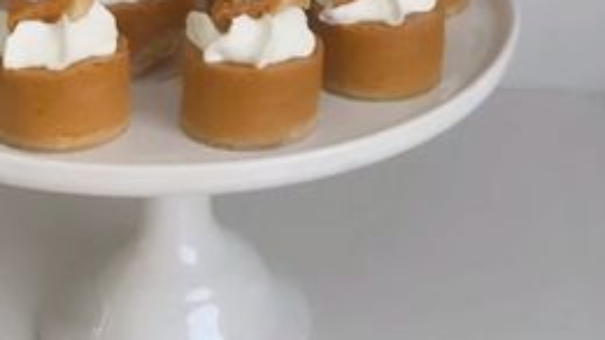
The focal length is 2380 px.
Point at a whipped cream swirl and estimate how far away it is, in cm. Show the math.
Location: (254, 38)
Edge pixels: (189, 38), (315, 38)
Apparent span = 315 − 189 = 126 px
True span ≈ 4.5 cm
Depth = focal length × true span ÷ apparent span = 2380 × 4.5 ÷ 126 = 85.0 cm
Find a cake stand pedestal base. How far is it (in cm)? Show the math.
Location: (175, 317)
Edge pixels: (40, 336), (303, 299)
Apparent span = √((303 − 40)² + (336 − 299)²) = 266 px
True span ≈ 10.8 cm
Depth = focal length × true span ÷ apparent span = 2380 × 10.8 ÷ 266 = 96.6 cm
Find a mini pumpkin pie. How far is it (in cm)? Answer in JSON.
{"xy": [54, 66], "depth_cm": 84.4}
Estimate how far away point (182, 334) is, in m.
0.966
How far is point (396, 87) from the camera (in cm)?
89.4
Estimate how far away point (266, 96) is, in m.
0.854
